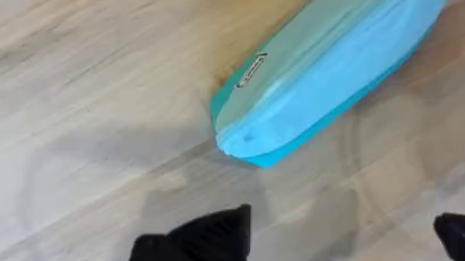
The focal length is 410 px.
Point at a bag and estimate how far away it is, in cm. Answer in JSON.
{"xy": [333, 63], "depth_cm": 27.6}
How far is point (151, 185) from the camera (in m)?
0.345
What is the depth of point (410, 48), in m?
0.348
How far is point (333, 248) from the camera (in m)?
0.378
